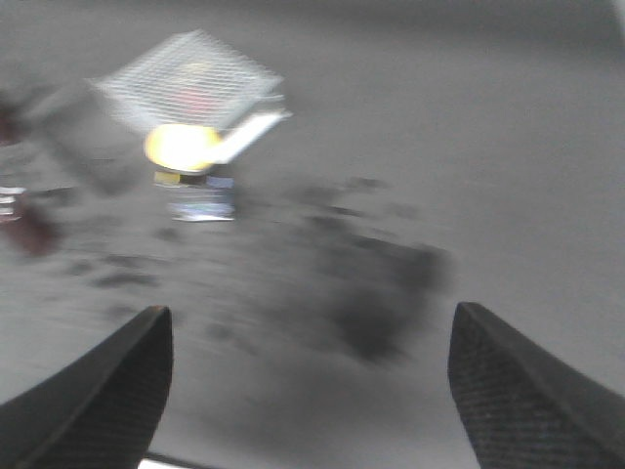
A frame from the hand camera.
Which is more close to camera, the surface at 429,94 or the surface at 568,264? That's the surface at 568,264.
Give me the range from the camera to the surface at 383,165. Report lengths in inches. A rough figure will do. Depth: 16 inches.
I'd like the distance from the camera to the surface at 471,37. Report lengths in inches. A rough figure will do. That's 20 inches.
Who is nearer to the camera, the surface at 50,53 or the surface at 616,435? Looks like the surface at 616,435.
What distance is the surface at 501,336 from the camera at? Report lengths in inches. A rough figure will do. It's roughly 4 inches from the lens.
Using depth, how far is the surface at 50,53 from the surface at 568,264? Report lengths in inches. A rough figure will do. 20 inches or so.
